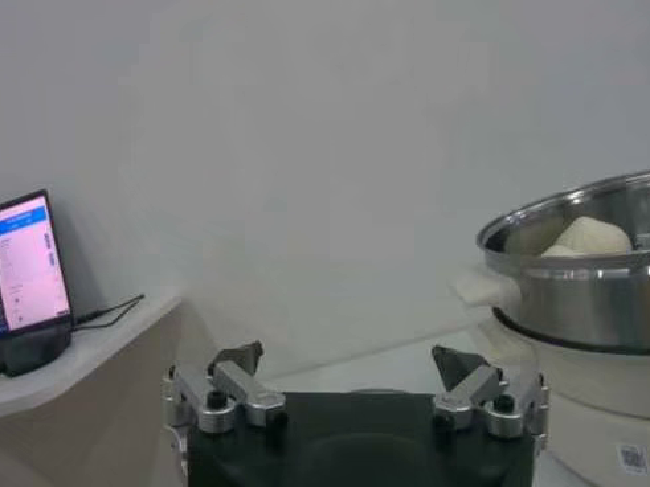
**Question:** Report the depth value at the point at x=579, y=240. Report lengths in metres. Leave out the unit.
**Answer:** 0.443

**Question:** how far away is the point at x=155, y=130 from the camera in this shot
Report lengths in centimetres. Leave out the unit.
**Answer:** 75.5

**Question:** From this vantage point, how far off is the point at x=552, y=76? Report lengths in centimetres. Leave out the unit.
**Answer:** 65.8

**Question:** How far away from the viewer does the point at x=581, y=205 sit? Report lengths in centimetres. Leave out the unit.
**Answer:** 49.2

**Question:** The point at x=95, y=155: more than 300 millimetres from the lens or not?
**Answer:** yes

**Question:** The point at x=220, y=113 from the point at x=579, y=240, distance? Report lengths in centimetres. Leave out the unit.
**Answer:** 57.0

